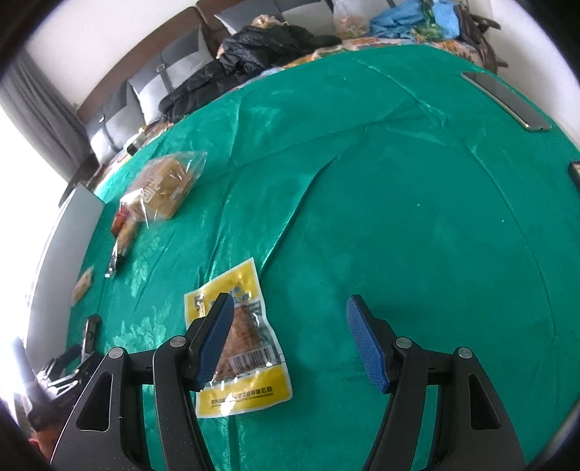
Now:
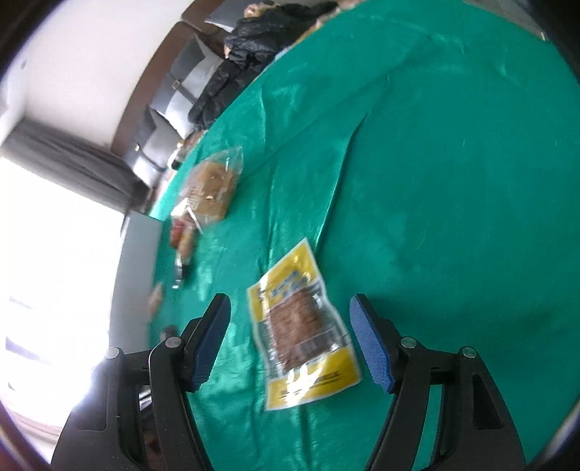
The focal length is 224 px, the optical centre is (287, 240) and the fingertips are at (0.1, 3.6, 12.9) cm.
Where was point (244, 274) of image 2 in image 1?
[182, 279]
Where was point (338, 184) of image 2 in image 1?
[293, 215]
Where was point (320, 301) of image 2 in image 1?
[259, 319]
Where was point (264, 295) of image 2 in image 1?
[201, 304]
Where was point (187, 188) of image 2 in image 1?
[144, 179]
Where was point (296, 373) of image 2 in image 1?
[227, 384]
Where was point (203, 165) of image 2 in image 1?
[166, 160]
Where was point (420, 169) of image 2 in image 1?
[372, 219]
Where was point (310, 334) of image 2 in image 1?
[245, 349]
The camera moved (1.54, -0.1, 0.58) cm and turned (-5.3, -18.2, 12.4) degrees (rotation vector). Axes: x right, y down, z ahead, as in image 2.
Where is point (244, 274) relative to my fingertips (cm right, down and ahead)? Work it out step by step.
Match in image 1: (182, 279)
Lens distortion: too large to triangulate
Depth ≈ 20.6 cm
Right of the camera = (x - centre x) * depth / focal length = (244 - 287) * 20.6 / 224 = -4.0 cm
Down from the camera = (y - centre y) * depth / focal length = (274 - 240) * 20.6 / 224 = 3.1 cm
Offset = (right, down, depth) - fingertips = (-4.0, 3.1, 20.6) - (0.1, 3.6, 12.9) = (-4.1, -0.5, 7.7) cm
Would closing now pinch that exact spot? no
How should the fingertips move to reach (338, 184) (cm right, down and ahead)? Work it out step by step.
Match in image 1: (293, 215)
Lens distortion: too large to triangulate
Depth ≈ 15.8 cm
Right of the camera ≈ 3.7 cm
Down from the camera ≈ -4.1 cm
Offset = (right, down, depth) - fingertips = (3.7, -4.1, 15.8) - (0.1, 3.6, 12.9) = (3.6, -7.7, 2.9) cm
Would closing now pinch that exact spot? no
